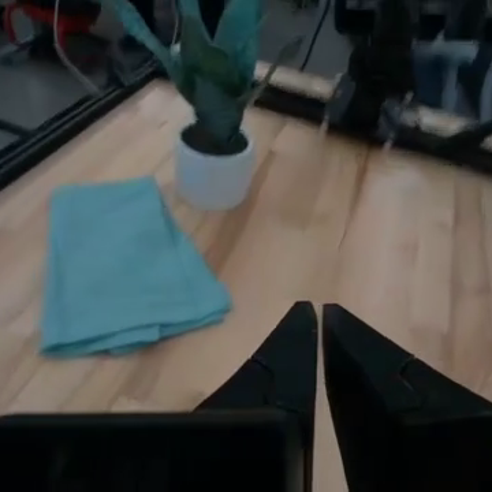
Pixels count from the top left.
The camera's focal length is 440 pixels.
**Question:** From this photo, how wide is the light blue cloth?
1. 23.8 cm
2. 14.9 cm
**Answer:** 2

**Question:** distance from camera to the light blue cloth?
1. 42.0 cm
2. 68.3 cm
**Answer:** 1

